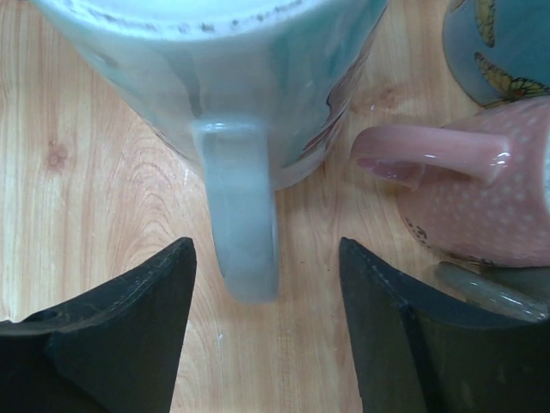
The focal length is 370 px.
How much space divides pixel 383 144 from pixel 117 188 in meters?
0.133

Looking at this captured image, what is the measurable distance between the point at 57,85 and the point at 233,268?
152 millimetres

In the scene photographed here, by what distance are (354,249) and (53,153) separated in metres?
0.162

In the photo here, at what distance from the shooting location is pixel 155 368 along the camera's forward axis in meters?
0.099

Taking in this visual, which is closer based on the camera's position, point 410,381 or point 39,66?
point 410,381

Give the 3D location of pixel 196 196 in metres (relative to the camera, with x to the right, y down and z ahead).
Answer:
(-0.040, -0.005, 0.188)

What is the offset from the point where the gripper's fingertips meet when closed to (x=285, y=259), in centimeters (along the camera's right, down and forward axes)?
(1.4, 0.9, 3.7)

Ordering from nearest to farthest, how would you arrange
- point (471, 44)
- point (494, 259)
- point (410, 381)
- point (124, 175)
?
point (410, 381), point (494, 259), point (471, 44), point (124, 175)

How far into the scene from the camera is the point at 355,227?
187 mm

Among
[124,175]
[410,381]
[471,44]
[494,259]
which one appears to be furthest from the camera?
[124,175]

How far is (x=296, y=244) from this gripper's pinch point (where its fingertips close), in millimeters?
42

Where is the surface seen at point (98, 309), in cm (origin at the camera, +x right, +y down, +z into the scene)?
(-3.8, 2.2, 7.8)

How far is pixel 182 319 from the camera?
0.129m

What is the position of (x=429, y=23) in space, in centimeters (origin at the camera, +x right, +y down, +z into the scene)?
(8.0, -9.5, 19.2)

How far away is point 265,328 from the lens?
0.185 metres

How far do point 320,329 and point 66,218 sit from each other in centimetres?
14.1

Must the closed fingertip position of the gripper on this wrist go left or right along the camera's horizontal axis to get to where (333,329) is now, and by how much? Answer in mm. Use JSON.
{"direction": "right", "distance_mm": 37}

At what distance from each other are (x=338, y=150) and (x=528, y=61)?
8.5 centimetres

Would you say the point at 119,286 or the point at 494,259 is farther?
the point at 494,259

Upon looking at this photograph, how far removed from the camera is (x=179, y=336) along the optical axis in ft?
0.412

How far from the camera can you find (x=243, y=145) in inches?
3.68

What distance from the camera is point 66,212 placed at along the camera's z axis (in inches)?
7.39

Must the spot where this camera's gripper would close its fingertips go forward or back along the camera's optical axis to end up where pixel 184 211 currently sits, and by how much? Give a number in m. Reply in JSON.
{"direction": "forward", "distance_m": 0.038}

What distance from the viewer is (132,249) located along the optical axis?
18.7 cm

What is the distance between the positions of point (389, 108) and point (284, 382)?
14.8 cm

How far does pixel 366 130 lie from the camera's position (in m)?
0.147

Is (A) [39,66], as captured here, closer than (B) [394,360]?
No
